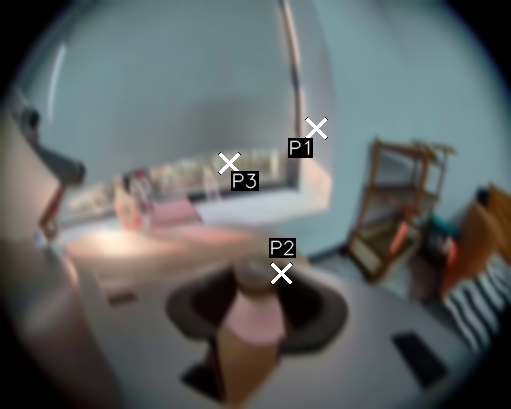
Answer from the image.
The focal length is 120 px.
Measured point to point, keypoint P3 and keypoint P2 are 73 cm apart.
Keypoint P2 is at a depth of 9 cm.
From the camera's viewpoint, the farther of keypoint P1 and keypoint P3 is keypoint P3.
